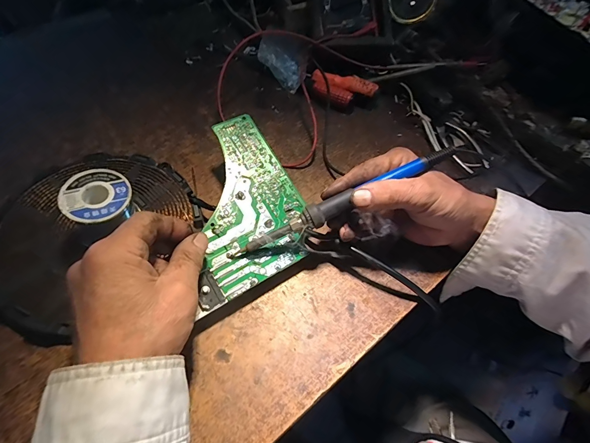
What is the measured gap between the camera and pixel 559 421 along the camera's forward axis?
0.736m

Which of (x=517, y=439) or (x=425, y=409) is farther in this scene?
(x=517, y=439)

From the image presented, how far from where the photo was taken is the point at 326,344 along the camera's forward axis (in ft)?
0.943

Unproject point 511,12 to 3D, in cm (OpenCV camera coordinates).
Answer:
(28.1, -27.1, 42.1)

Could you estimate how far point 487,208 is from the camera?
0.301 metres

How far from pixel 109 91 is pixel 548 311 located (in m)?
0.565

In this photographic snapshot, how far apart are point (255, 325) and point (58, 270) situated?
17.8 cm

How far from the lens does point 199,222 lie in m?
0.324

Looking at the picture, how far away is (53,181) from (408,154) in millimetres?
350

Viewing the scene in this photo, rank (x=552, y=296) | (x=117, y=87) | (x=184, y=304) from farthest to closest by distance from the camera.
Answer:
1. (x=117, y=87)
2. (x=552, y=296)
3. (x=184, y=304)

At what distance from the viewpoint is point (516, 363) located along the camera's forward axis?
2.964 feet

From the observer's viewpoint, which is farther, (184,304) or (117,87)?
(117,87)

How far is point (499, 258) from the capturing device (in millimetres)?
305

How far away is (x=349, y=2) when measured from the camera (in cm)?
47.3

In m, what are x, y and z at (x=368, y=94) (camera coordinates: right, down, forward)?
(0.101, -0.172, 0.442)

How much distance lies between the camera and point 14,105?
39.2 centimetres

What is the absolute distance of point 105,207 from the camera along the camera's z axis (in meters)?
0.260

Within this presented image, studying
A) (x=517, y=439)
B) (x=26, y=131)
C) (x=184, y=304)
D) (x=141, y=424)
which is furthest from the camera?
(x=517, y=439)

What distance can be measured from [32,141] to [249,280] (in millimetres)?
307

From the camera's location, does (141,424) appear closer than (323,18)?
Yes

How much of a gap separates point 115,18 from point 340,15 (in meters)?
0.341

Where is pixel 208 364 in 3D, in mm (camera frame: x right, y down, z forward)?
(-72, 119, 270)

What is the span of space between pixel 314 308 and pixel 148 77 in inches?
15.10
